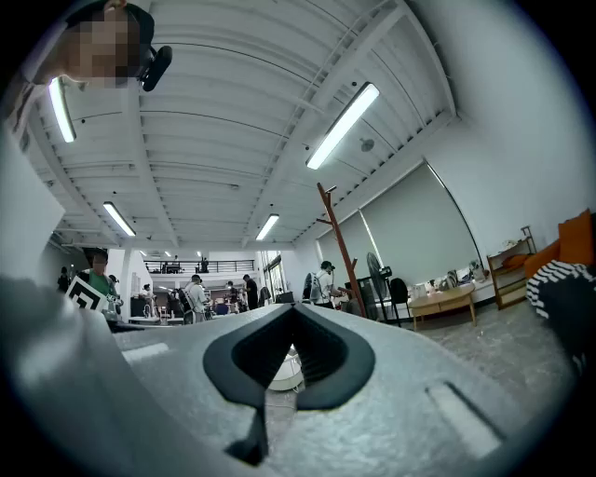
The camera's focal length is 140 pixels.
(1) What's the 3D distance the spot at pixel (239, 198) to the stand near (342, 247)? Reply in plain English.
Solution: It's about 2.35 meters.
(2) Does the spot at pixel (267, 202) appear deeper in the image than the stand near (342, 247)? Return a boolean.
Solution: True
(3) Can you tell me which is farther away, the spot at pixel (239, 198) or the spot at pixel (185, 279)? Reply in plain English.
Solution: Farther: the spot at pixel (185, 279)
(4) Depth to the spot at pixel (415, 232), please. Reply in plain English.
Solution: It's roughly 2.12 meters from the lens.
